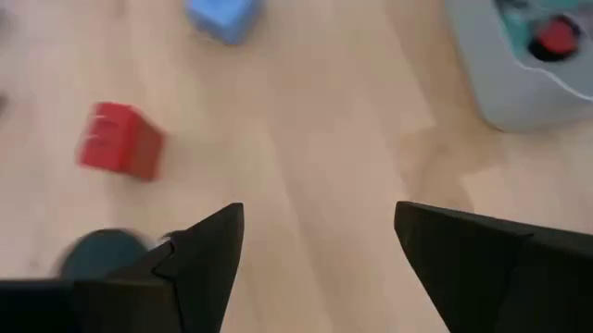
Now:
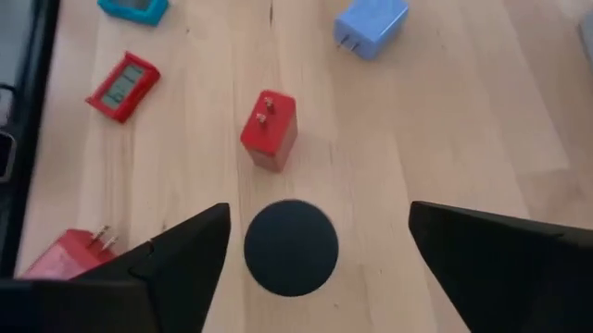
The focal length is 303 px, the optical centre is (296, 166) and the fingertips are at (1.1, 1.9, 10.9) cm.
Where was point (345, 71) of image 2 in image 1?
[208, 60]
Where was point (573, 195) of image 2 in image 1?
[440, 151]
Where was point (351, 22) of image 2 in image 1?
[203, 9]
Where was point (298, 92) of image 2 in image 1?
[160, 91]
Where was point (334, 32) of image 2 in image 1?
[190, 21]
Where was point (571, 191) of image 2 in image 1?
[438, 146]
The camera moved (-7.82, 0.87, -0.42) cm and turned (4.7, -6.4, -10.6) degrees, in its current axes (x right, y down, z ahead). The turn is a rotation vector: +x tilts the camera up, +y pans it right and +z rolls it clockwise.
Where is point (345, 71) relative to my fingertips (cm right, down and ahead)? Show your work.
Match in image 1: (208, 60)
Lens distortion: small
With the camera's turn undone = (208, 60) rotated by (-4.7, 6.4, 10.6) degrees = (263, 79)
Parallax in x = 263 - 345 = -82 px
Pixels from centre = 263 - 296 = -33 px
Depth = (focal length · move right - pixels from centre · move ahead) / parallax = (303 · (-7.82) - (-33) · (-0.42)) / (-82) = (-2369.46 - 13.86) / (-82) = -2383.32 / (-82) = 29.1 cm
Right of the camera = (x - centre x) · depth / focal length = (345 - 296) · 29.1 / 303 = 4.7 cm
Down from the camera = (y - centre y) · depth / focal length = (71 - 166) · 29.1 / 303 = -9.1 cm
Offset = (right, down, depth) - fingertips = (4.7, -9.1, 29.1) - (1.1, 1.9, 10.9) = (3.6, -11.0, 18.2) cm
Would the fingertips close on that exact spot? no
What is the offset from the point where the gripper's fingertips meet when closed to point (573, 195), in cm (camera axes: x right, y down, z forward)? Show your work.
Match in image 1: (440, 151)
Lens distortion: small
With the camera's turn undone = (440, 151) rotated by (-4.7, 6.4, 10.6) degrees = (482, 207)
Parallax in x = 482 - 573 = -91 px
Pixels from centre = 482 - 296 = 186 px
Depth = (focal length · move right - pixels from centre · move ahead) / parallax = (303 · (-7.82) - 186 · (-0.42)) / (-91) = (-2369.46 - (-78.12)) / (-91) = -2291.34 / (-91) = 25.2 cm
Right of the camera ≈ 23.3 cm
Down from the camera ≈ 2.5 cm
Offset = (right, down, depth) - fingertips = (23.3, 2.5, 25.2) - (1.1, 1.9, 10.9) = (22.2, 0.6, 14.3) cm
Would the fingertips close on that exact spot? no
